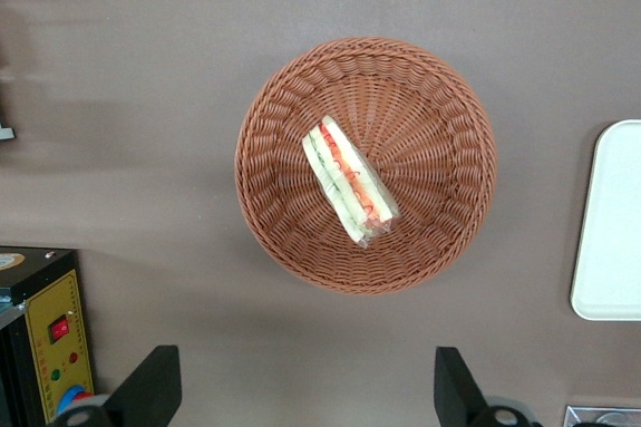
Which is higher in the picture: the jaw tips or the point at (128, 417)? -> the jaw tips
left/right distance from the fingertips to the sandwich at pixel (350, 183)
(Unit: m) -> right 0.022
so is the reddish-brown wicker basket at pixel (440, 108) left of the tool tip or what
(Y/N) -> N
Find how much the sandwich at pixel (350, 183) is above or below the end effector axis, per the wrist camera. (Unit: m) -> up 0.036
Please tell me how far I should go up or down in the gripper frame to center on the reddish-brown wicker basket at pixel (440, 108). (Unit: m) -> up 0.117
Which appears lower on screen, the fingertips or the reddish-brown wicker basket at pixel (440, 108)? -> the fingertips
